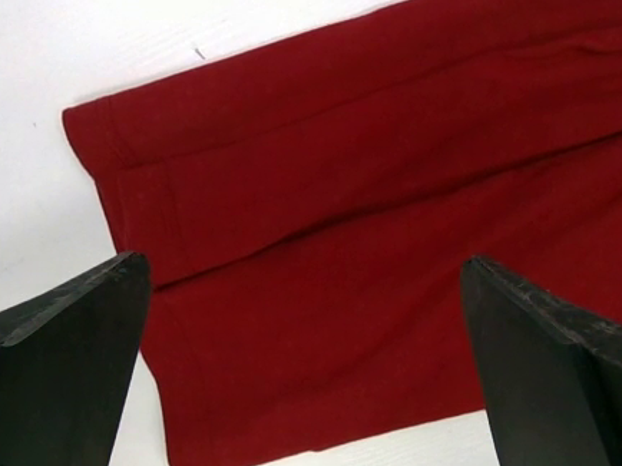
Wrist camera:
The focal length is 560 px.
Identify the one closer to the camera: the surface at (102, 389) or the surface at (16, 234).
The surface at (102, 389).
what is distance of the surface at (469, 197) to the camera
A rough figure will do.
26 cm.
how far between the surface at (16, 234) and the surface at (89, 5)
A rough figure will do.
12 cm.
